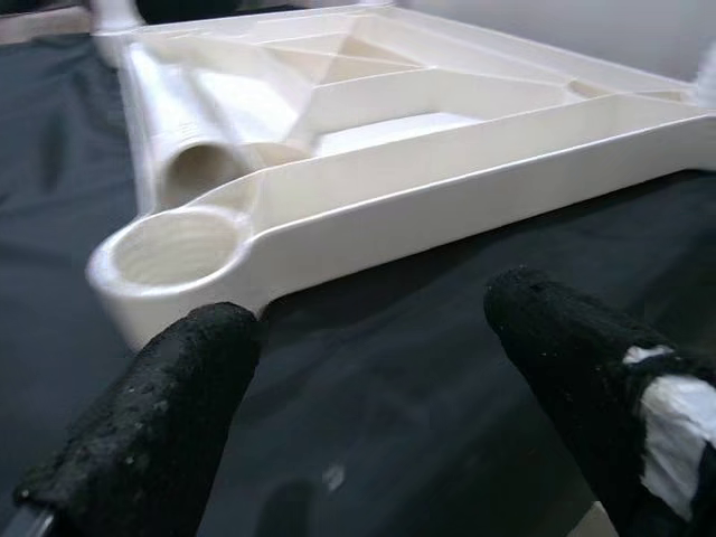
From the look of it, the spot at pixel (643, 166) is 25.1 cm from the camera.
Of the spot at pixel (492, 96) and the spot at pixel (685, 132), the one with the larger depth is the spot at pixel (492, 96).
Looking through the camera, the spot at pixel (116, 142) is about 33.1 cm away.
The range offset of the spot at pixel (648, 265) beyond the spot at pixel (289, 253) is 3.3 cm.
From the lens, the spot at pixel (340, 368) is about 16.9 cm away.
Taking depth into account, the spot at pixel (685, 132) and the spot at pixel (643, 166) are 2.6 cm apart.
